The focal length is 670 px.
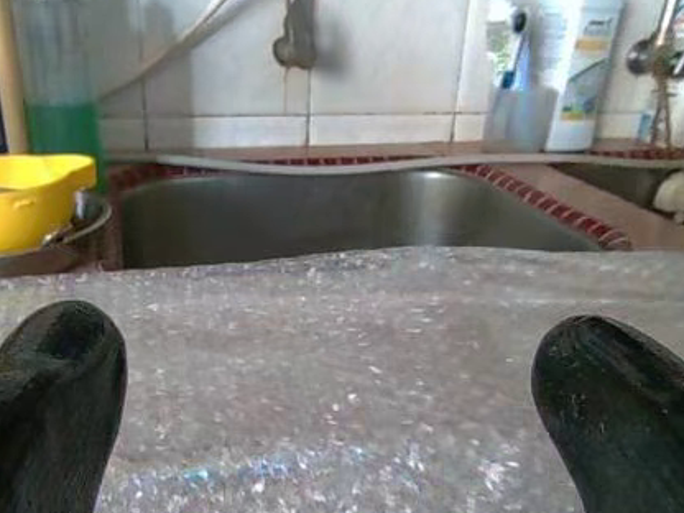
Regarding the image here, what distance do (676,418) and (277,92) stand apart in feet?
2.471

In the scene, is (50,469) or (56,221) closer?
(50,469)

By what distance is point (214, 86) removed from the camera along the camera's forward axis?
2.498ft

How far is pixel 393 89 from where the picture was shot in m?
0.834

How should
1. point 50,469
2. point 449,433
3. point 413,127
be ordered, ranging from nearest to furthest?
point 50,469 → point 449,433 → point 413,127

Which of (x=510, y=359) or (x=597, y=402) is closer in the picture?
(x=597, y=402)

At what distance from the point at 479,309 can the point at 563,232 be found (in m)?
0.289

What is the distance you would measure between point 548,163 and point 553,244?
0.185 metres

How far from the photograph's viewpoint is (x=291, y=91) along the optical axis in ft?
2.601

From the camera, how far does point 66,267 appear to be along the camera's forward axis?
0.434m

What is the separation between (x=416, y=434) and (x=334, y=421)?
0.035 metres

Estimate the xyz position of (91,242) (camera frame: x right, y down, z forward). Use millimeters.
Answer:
(-182, -10, 467)

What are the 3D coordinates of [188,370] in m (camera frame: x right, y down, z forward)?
(-0.071, 0.052, 0.296)

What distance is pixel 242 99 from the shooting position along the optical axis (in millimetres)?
777

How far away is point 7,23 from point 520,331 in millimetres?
457

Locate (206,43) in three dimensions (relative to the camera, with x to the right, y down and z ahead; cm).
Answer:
(-15.3, -23.7, 74.3)

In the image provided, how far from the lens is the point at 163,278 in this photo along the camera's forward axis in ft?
1.244

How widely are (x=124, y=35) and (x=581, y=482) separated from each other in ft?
2.391

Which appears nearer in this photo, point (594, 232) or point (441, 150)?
point (594, 232)

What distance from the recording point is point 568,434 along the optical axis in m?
0.095

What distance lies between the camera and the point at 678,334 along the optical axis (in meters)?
0.365

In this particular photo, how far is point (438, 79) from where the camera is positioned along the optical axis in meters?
0.847

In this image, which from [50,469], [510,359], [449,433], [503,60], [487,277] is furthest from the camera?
[503,60]
